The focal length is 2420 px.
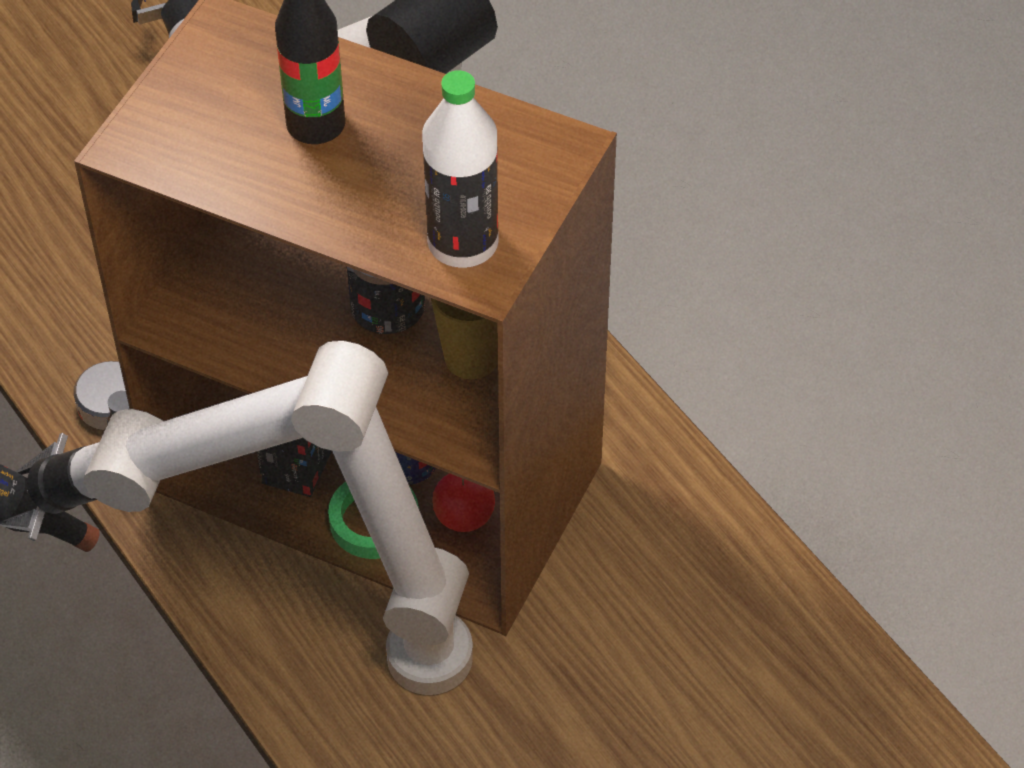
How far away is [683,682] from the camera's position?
8.918 feet

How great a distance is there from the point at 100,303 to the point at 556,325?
2.634 feet

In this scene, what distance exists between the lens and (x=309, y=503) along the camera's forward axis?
2.86 m

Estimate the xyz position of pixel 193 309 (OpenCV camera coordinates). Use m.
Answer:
(-0.351, -0.082, 2.662)

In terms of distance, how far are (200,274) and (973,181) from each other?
1.97 metres

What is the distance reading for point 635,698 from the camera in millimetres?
2706

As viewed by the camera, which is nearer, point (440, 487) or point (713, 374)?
point (440, 487)

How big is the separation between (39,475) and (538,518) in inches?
21.62

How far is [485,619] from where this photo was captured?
2761mm

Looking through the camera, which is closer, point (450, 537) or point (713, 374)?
point (450, 537)

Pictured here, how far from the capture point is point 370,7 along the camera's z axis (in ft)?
14.84

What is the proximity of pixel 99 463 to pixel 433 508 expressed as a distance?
0.46 m

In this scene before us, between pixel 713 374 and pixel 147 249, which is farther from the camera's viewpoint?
pixel 713 374

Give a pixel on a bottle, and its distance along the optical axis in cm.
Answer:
[51,522], 271.9 cm

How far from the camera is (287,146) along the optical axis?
7.929ft

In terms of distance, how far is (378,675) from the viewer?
2.73 metres

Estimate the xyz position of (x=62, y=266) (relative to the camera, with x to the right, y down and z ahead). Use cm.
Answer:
(-57.2, -15.0, 307.9)

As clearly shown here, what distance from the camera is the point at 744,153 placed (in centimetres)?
430.4
